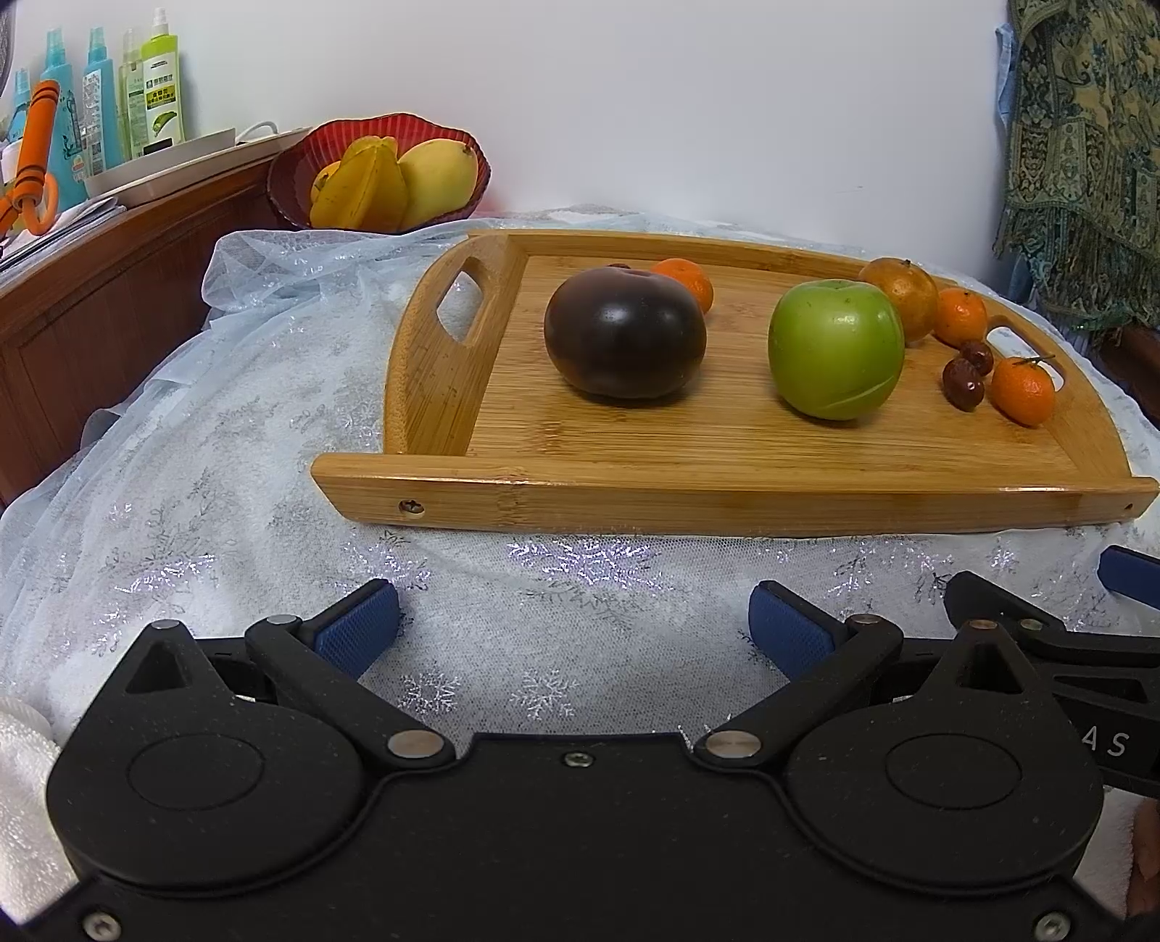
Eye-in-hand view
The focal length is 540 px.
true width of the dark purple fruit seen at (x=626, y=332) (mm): 65
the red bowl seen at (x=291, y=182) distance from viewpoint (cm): 42
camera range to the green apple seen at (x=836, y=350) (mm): 183
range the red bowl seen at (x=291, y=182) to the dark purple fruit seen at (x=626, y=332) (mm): 435
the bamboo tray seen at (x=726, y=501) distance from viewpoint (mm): 158
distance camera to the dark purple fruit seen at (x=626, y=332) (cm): 19
